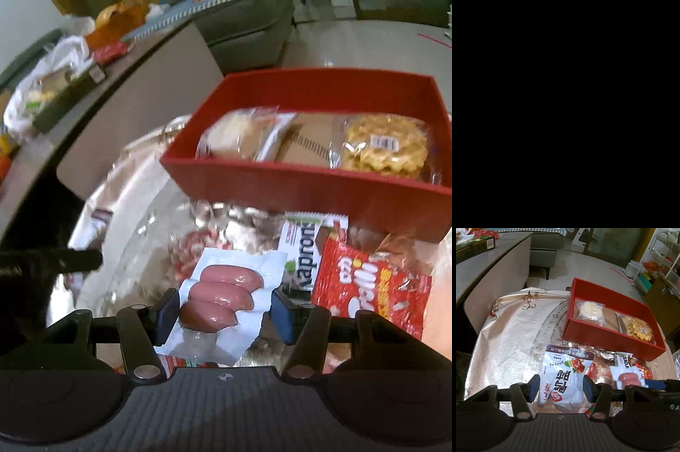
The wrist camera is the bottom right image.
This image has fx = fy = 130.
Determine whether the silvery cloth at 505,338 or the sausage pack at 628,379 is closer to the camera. sausage pack
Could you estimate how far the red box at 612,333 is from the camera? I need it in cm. 25.2
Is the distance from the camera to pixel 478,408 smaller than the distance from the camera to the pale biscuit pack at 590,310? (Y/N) Y
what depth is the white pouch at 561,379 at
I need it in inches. 5.8
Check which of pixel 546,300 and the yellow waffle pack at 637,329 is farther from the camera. pixel 546,300
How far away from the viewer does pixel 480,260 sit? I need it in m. 0.220
